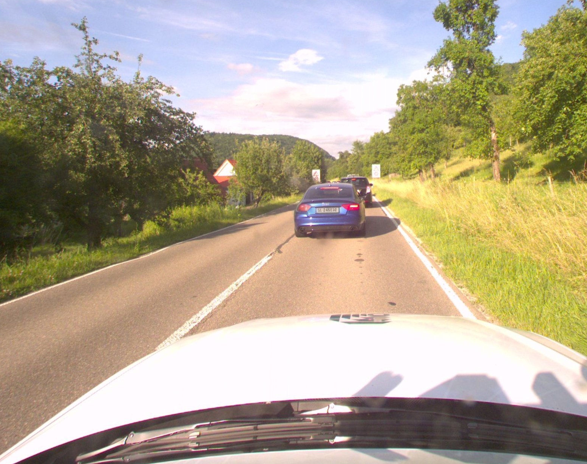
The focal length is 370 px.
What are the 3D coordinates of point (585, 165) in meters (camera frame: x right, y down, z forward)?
(11.88, -2.54, 12.96)

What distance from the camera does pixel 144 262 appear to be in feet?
26.0

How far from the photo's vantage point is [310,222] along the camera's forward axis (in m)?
8.77

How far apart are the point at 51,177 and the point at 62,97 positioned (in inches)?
106

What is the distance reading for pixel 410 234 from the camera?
9409 mm

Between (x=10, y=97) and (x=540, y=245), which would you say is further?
(x=10, y=97)

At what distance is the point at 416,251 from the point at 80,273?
618 cm

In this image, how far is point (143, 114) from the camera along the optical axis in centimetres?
1311

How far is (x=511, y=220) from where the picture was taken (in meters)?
7.01

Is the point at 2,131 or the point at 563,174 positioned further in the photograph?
the point at 563,174

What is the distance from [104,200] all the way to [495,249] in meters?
12.6

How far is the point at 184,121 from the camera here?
49.8ft

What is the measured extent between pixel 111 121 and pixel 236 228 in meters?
5.54

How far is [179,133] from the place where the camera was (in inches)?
606

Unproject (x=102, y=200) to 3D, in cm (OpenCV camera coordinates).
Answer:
(-645, -118, 1399)

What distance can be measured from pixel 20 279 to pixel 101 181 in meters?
7.68

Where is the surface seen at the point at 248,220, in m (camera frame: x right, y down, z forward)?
(-1.75, -0.52, 16.06)

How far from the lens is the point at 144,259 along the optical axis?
27.5 feet

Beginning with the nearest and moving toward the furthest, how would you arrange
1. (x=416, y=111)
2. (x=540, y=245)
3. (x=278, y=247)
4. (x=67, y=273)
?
(x=540, y=245) < (x=67, y=273) < (x=278, y=247) < (x=416, y=111)

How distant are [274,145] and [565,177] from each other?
978 inches

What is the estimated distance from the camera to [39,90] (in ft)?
43.1

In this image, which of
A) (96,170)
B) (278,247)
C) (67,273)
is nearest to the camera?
(67,273)

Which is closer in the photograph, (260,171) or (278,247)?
(278,247)
